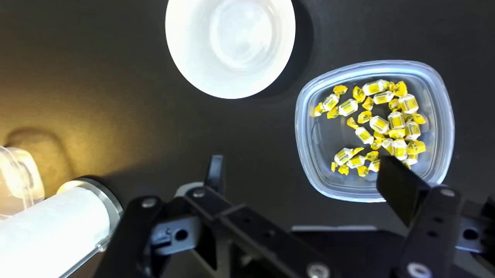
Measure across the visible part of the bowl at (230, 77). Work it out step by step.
Physical size: about 15.6 cm
Edges: (169, 49), (292, 49)
Size in pixels = 292 - 169 = 123 px
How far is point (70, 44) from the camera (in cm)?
49.4
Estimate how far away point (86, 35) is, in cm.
48.0
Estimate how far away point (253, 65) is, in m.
0.404
